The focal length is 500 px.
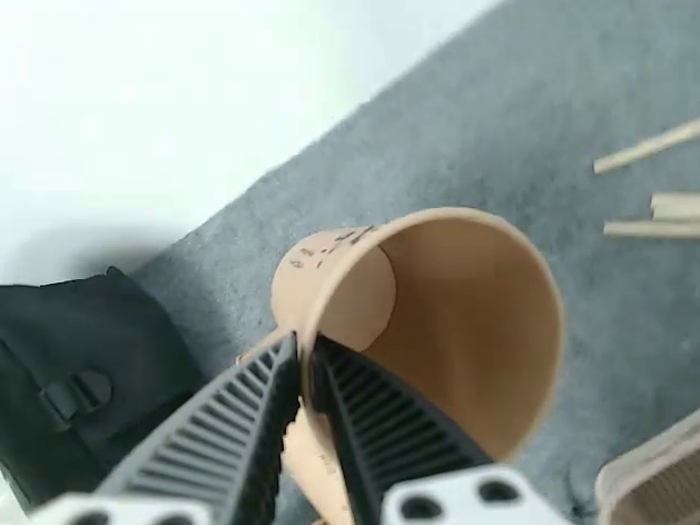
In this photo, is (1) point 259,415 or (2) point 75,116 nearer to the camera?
(1) point 259,415

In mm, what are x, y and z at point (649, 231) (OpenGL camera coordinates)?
(193, 20, -326)

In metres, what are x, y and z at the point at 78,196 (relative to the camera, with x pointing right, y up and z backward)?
(-0.229, 0.056, -0.426)

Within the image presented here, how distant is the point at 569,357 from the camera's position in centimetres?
32.6

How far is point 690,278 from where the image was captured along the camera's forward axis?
1.017 feet

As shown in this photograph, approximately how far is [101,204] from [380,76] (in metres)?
0.27

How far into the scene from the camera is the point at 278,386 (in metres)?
0.11

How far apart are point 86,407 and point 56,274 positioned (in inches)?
8.00

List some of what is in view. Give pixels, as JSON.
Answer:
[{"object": "paper cup", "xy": [463, 317]}]

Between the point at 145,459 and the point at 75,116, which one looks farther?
the point at 75,116

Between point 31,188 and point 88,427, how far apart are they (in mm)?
197

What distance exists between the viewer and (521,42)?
0.41 m

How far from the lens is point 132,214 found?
0.47 meters

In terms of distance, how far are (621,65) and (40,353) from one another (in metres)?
0.47

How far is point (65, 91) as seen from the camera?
1.143ft

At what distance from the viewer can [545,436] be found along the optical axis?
0.32 m

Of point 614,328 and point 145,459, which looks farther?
point 614,328

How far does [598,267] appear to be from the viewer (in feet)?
1.09
